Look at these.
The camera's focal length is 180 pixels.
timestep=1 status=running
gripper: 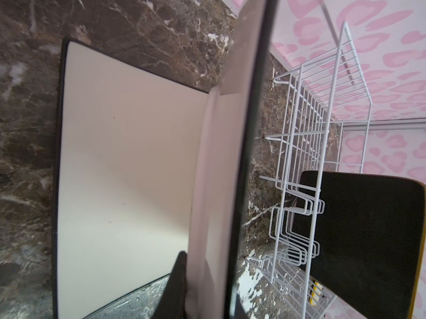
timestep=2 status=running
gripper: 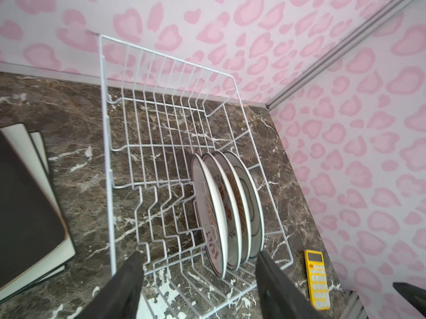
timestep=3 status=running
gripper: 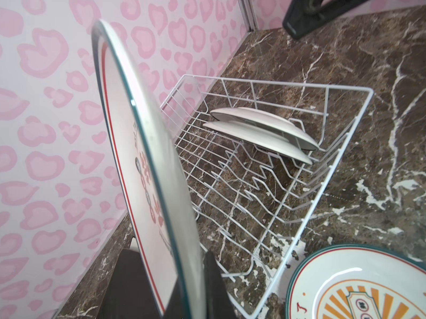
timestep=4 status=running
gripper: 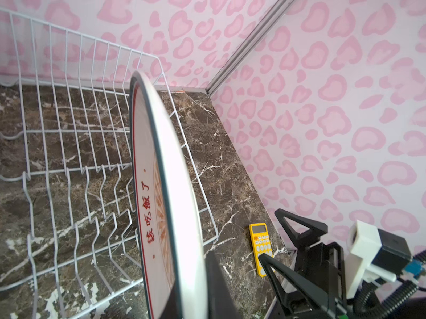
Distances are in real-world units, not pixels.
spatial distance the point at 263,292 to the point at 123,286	40.6 cm
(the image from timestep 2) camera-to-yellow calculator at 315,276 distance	55.7 cm
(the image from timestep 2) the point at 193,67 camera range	47.1 cm
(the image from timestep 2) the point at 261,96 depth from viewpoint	77.8 cm
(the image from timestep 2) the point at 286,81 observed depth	73.8 cm
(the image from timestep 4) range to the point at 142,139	15.2 cm
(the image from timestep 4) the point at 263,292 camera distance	53.5 cm
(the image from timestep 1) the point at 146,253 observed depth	20.4 cm
